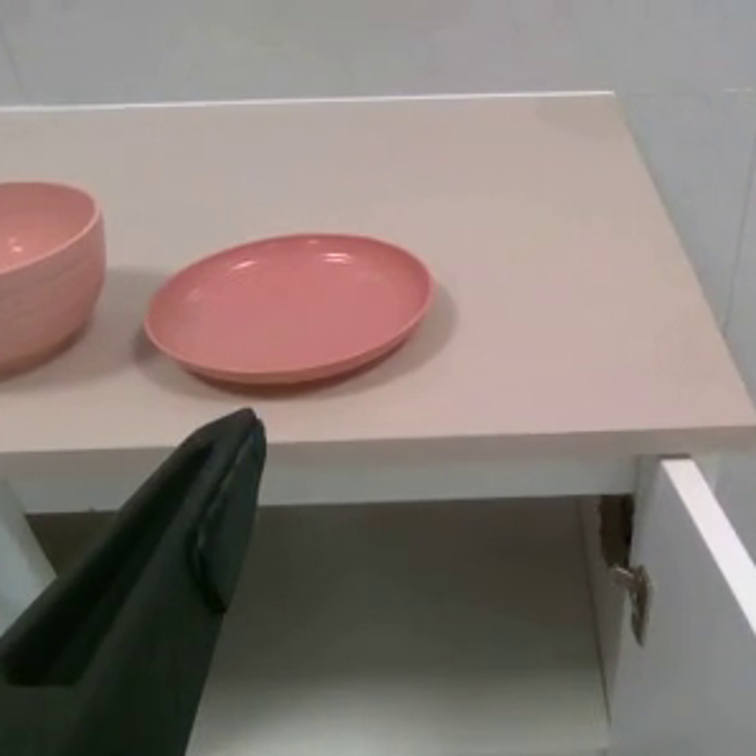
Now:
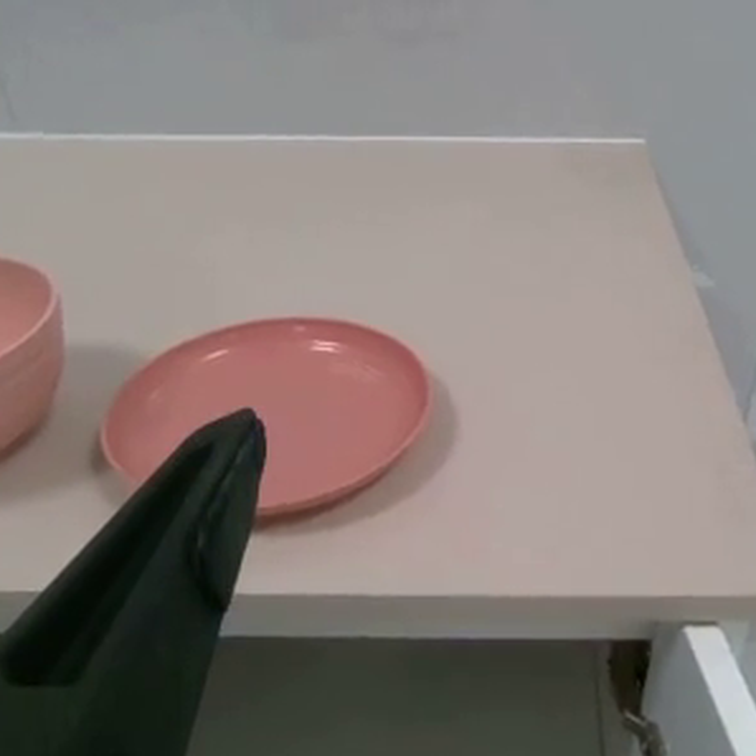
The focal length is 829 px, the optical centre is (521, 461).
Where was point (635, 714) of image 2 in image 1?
[624, 567]
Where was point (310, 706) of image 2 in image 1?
[325, 620]
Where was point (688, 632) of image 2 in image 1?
[665, 465]
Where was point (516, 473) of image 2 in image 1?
[510, 348]
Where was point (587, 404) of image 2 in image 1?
[569, 295]
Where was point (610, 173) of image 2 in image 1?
[581, 119]
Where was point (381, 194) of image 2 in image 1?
[372, 142]
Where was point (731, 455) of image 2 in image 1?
[697, 328]
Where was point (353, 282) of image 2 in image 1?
[354, 212]
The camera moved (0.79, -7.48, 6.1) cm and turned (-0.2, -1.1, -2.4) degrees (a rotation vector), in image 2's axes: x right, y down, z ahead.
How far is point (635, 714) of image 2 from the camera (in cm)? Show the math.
In image 1: (624, 567)
Lens distortion: small
With the camera's turn undone = (624, 567) rotated by (0.2, 1.1, 2.4) degrees = (636, 569)
Shift in y = 569 - 714 = -145 px
Pixels from centre = 569 - 461 = 108 px
Depth = (focal length * move down - pixels from centre * move ahead) / shift = (829 * (-7.48) - 108 * 6.1) / (-145) = (-6200.92 - 658.8) / (-145) = -6859.72 / (-145) = 47.3 cm
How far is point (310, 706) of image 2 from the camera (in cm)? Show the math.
In image 1: (325, 620)
Lens distortion: small
With the camera's turn undone = (325, 620) rotated by (0.2, 1.1, 2.4) degrees = (335, 608)
Shift in y = 608 - 706 = -98 px
Pixels from centre = 608 - 461 = 147 px
Depth = (focal length * move down - pixels from centre * move ahead) / shift = (829 * (-7.48) - 147 * 6.1) / (-98) = (-6200.92 - 896.7) / (-98) = -7097.62 / (-98) = 72.4 cm
